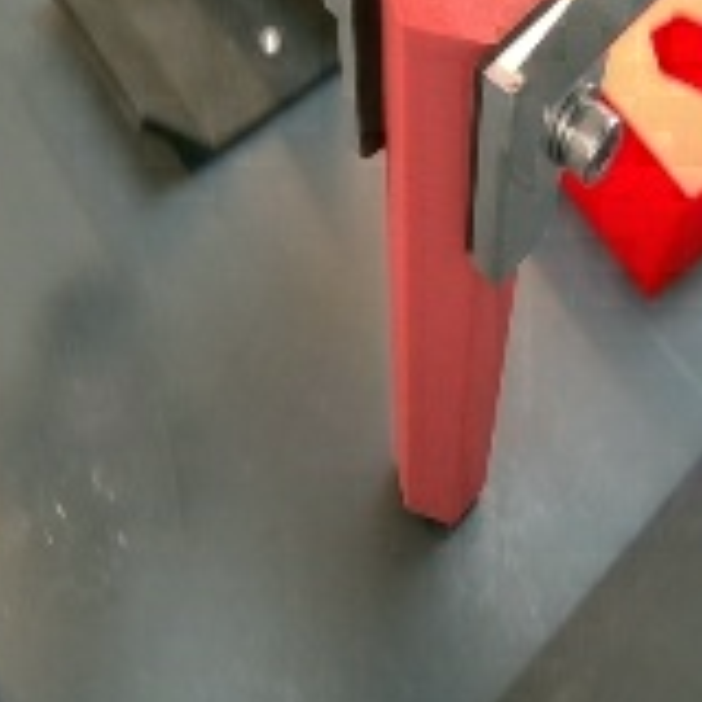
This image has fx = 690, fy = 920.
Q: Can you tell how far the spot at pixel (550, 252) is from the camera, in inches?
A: The camera is 11.2 inches from the spot at pixel (550, 252).
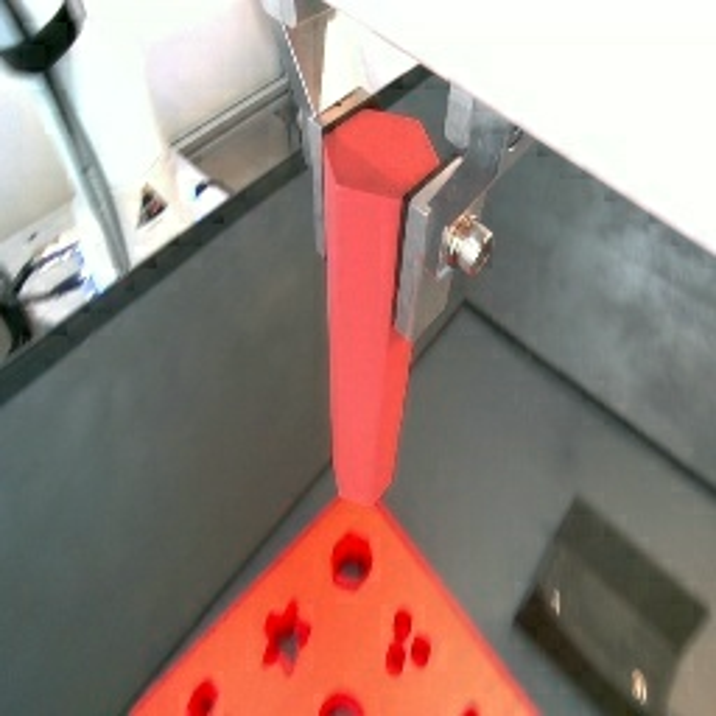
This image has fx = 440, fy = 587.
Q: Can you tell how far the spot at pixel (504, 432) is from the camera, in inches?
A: The camera is 19.4 inches from the spot at pixel (504, 432).
